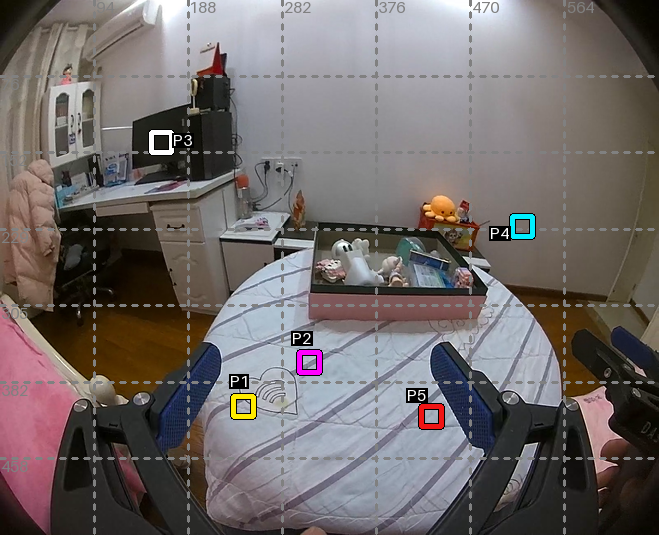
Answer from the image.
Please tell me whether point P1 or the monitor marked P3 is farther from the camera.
monitor marked P3
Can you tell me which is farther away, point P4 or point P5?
point P4
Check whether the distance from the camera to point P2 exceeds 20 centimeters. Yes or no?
yes
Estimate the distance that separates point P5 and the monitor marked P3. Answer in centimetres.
178.6
